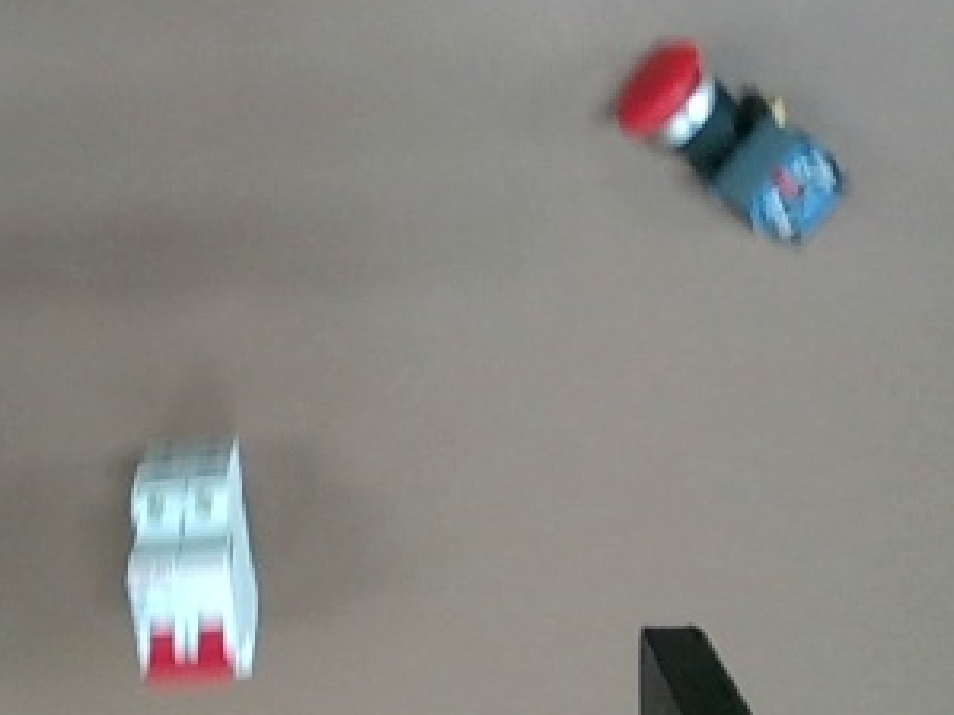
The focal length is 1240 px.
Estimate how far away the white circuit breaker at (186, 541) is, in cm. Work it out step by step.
Physical span ≈ 8.9 cm
Endpoints: (175, 445), (204, 679)
Span in pixels = sqrt((204 - 175)^2 + (679 - 445)^2) = 236 px
Distance = focal length * physical span / span in pixels = 1240 * 8.9 / 236 = 46.8 cm
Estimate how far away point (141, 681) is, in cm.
51.4
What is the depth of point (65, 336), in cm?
47.4
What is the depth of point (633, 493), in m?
0.49
